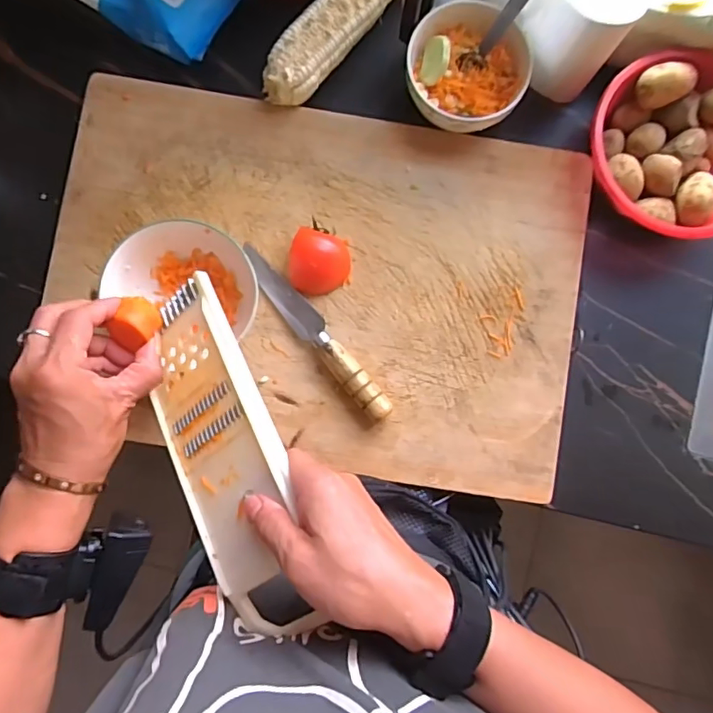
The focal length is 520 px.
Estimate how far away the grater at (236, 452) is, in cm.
35.1
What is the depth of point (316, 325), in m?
0.469
